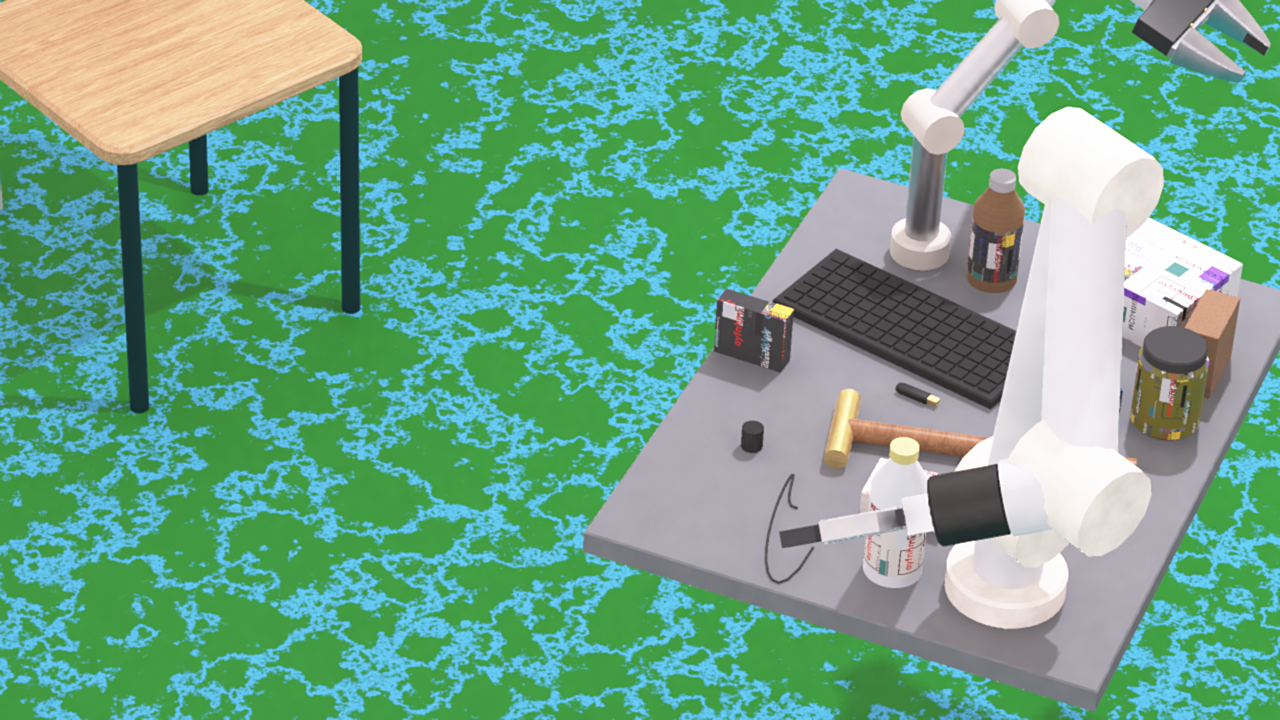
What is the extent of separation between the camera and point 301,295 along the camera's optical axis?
590.9cm

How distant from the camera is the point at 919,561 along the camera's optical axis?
4.225 m

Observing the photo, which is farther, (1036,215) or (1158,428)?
(1036,215)

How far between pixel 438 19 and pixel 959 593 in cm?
254.7

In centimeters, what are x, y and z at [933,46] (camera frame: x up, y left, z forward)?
(51.2, -48.0, 650.2)

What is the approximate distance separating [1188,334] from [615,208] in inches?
71.80

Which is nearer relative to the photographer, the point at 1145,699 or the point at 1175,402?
the point at 1175,402

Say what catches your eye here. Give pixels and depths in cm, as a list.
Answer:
- keyboard (904,325): 456.8 cm

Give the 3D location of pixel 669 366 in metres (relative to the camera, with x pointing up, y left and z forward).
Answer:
(-0.009, -0.043, 5.806)

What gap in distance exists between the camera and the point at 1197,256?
4606 mm

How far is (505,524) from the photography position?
217.01 inches

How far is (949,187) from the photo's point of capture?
6.189 meters

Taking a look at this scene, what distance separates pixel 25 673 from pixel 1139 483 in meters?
1.925

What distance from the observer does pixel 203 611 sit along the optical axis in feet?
17.542

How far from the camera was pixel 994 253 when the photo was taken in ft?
15.145

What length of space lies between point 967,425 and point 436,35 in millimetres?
2220

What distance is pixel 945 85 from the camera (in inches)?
179.77

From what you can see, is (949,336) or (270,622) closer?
(949,336)
